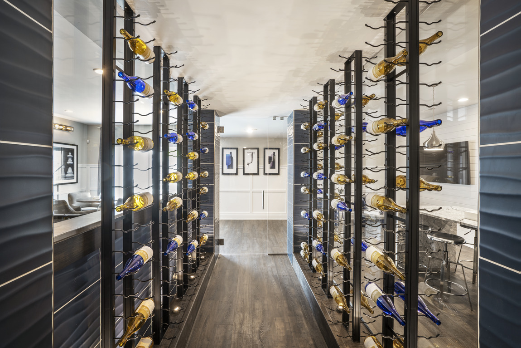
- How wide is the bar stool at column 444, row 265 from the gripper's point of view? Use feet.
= 1.1
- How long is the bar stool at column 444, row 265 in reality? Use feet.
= 2.3
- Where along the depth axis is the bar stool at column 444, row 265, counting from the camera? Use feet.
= 9.1
